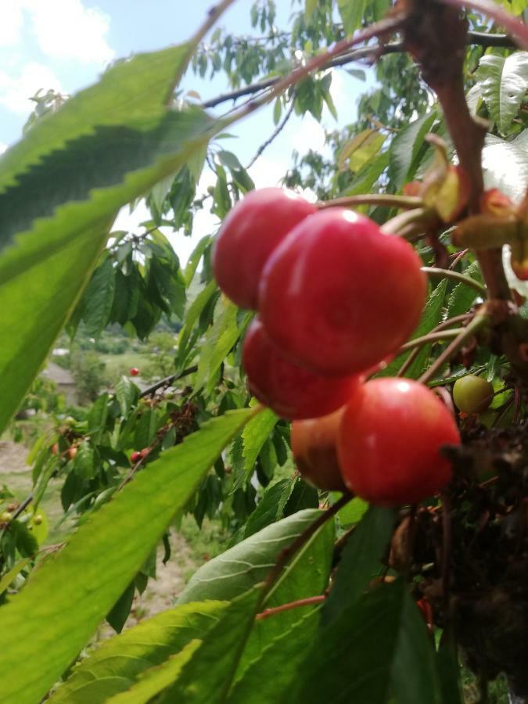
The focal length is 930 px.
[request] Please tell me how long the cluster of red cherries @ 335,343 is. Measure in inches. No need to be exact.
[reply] Around 2 inches, longest side.
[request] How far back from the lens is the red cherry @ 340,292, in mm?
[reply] About 121 millimeters.
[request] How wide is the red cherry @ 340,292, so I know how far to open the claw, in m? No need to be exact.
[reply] Looks like 0.02 meters.
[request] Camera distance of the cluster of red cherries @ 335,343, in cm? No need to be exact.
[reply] 12 centimeters or so.
